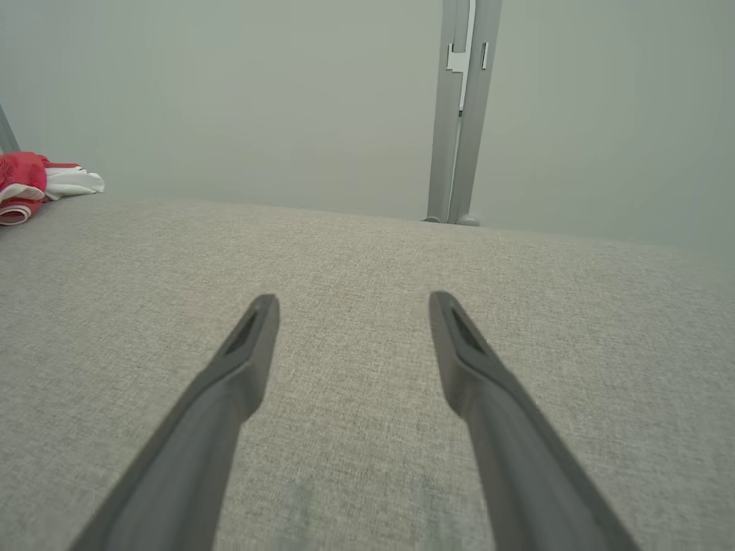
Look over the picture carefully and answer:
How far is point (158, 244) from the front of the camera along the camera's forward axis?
0.307 meters

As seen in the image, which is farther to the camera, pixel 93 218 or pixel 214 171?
pixel 214 171

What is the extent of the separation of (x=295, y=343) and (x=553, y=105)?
54.0 centimetres

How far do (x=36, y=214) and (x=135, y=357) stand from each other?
321 mm

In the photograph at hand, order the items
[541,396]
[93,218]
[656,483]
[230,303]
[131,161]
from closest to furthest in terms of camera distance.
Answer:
[656,483] → [541,396] → [230,303] → [93,218] → [131,161]

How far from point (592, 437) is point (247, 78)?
0.672 meters

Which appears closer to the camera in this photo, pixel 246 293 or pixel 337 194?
pixel 246 293

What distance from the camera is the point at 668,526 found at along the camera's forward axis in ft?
0.444

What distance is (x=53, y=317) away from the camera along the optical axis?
0.736 feet

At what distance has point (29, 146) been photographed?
31.26 inches

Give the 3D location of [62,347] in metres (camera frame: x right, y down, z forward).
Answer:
(-0.175, 0.042, 0.202)

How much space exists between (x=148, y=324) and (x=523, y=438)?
0.718ft

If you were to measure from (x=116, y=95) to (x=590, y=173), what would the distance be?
0.846m

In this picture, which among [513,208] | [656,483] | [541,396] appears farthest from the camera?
[513,208]

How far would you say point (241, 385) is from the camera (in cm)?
8.0

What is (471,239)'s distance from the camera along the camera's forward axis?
0.329 metres

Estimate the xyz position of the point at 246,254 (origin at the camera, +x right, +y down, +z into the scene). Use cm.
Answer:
(-9.5, -1.6, 29.2)

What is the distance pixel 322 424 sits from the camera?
0.166 meters

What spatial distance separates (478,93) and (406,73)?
0.111 meters

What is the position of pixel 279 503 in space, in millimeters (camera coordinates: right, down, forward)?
(-33, 85, 139)

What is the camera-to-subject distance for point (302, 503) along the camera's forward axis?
139mm

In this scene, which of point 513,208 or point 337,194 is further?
point 337,194

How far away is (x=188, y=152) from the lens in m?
0.715
